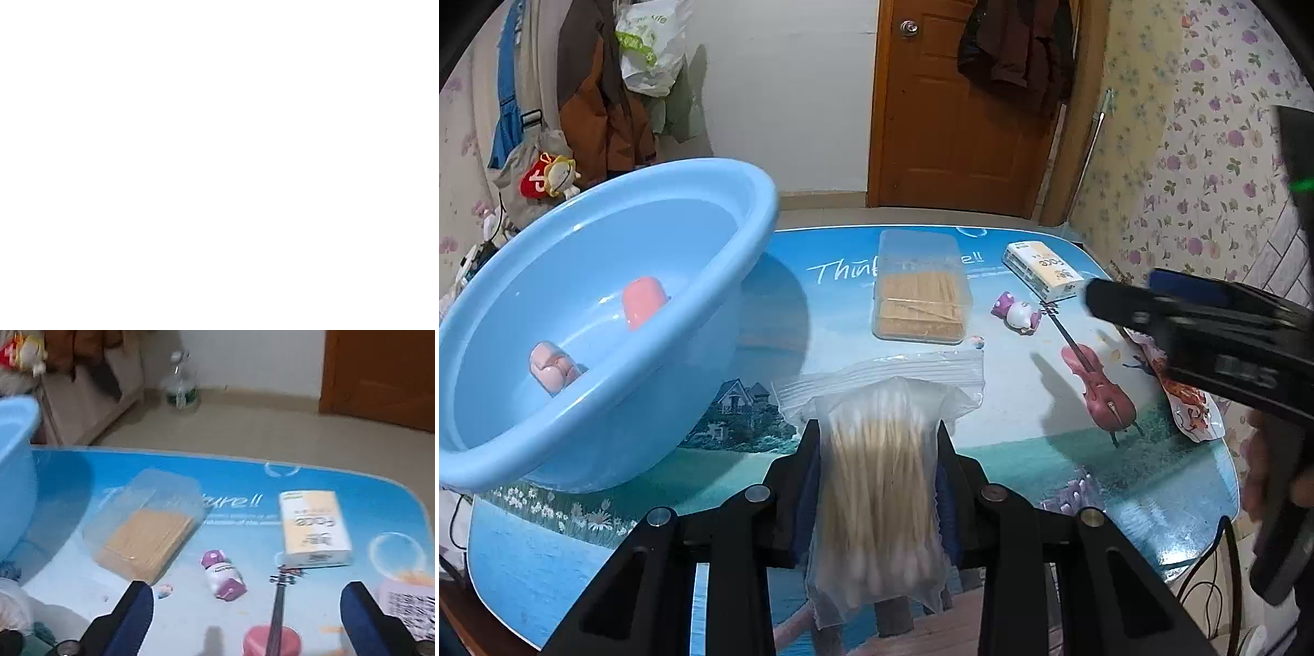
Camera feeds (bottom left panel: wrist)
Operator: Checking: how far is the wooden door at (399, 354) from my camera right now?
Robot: 47.3 inches
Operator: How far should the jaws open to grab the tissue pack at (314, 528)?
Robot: 1.8 inches
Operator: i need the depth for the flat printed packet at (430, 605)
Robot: 7.0 inches
